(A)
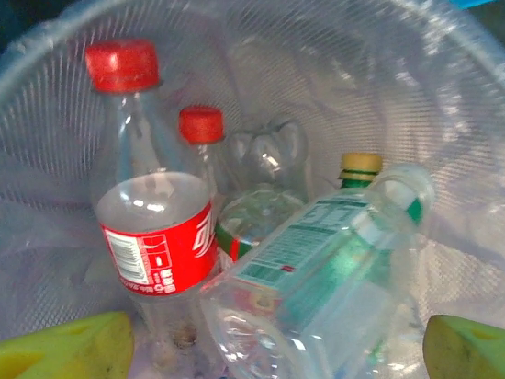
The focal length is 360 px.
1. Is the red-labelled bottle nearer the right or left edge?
left
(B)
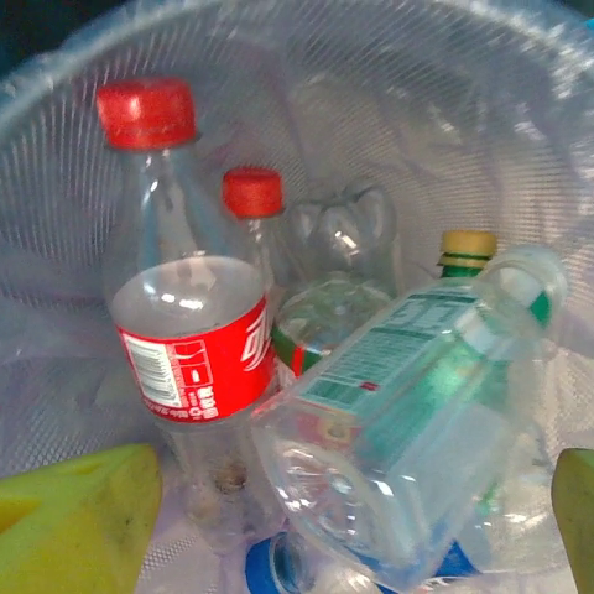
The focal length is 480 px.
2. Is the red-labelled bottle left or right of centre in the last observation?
left
